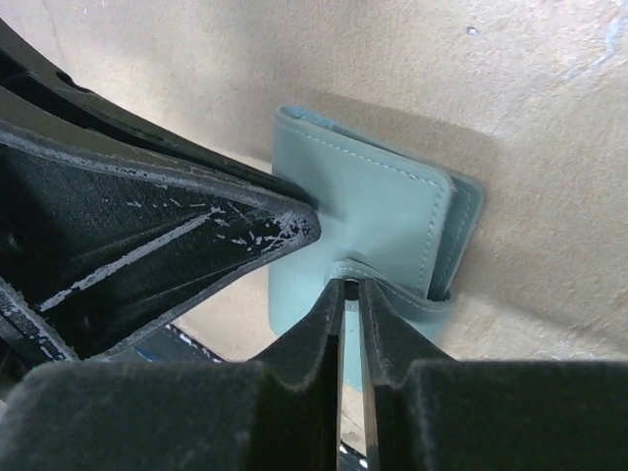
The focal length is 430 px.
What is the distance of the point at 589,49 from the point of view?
3.72 inches

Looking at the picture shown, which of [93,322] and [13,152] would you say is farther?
[93,322]

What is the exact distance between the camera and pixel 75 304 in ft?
0.400

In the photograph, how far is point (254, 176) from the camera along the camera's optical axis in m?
0.139

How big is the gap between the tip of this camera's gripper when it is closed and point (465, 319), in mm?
45

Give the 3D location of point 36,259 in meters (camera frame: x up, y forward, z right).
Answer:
(-0.006, 0.114, -0.069)

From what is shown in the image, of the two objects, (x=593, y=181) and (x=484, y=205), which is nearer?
(x=593, y=181)

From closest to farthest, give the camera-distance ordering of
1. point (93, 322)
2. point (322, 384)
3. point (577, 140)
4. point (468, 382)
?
point (468, 382)
point (322, 384)
point (577, 140)
point (93, 322)

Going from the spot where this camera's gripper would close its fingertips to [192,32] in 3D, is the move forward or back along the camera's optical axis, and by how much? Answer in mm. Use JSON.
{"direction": "forward", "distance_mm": 33}

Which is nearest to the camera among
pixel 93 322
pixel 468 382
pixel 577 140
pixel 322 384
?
pixel 468 382

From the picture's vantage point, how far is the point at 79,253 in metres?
0.119

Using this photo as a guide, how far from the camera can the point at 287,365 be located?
2.98 inches

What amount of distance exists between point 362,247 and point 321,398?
0.293 feet

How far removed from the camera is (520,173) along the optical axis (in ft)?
0.384

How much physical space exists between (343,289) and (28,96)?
0.100 meters

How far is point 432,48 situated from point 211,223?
0.081m

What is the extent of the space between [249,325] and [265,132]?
0.416 ft

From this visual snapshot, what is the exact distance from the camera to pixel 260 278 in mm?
230

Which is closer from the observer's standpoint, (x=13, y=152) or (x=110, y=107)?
(x=13, y=152)

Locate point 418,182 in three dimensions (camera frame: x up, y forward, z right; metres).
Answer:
(0.016, 0.125, 0.031)

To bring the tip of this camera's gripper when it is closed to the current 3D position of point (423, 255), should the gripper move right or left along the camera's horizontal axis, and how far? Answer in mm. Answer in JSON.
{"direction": "right", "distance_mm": 22}

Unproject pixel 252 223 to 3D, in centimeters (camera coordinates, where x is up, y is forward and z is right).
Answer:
(0.4, 13.3, -1.8)

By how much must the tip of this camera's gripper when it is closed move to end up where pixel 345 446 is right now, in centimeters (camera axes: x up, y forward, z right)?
(-10.7, 9.9, 0.6)

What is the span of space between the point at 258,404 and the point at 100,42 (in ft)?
0.813

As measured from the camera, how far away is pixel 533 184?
0.381 feet

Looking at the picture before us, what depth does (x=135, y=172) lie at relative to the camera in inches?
4.32

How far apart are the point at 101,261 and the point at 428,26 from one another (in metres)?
0.110
